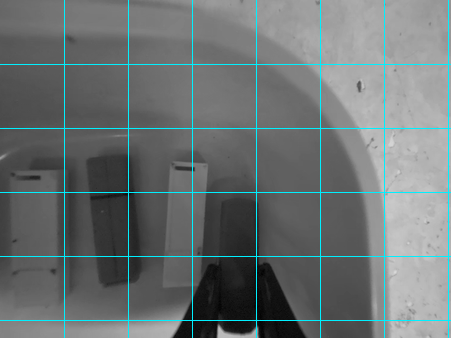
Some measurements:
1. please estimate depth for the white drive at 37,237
8.5 cm
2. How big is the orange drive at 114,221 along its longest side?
5.5 cm
